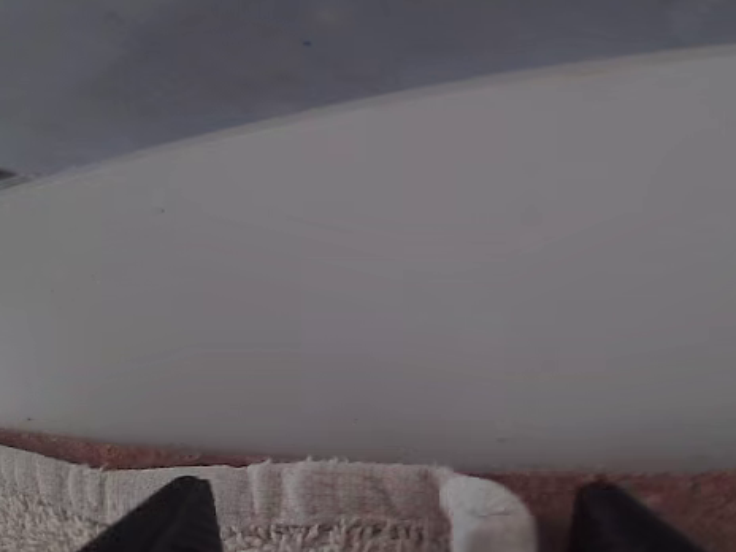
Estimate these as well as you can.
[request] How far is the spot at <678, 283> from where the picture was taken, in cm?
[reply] I'd say 11.0 centimeters.
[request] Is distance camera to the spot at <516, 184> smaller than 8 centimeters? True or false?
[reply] False
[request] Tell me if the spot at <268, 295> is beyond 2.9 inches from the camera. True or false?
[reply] True
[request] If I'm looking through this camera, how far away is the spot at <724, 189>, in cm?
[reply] About 10.9 centimeters from the camera.
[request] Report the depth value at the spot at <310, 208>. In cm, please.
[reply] The spot at <310, 208> sits about 14.4 centimeters away.
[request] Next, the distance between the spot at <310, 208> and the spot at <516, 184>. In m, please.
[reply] ~0.036 meters
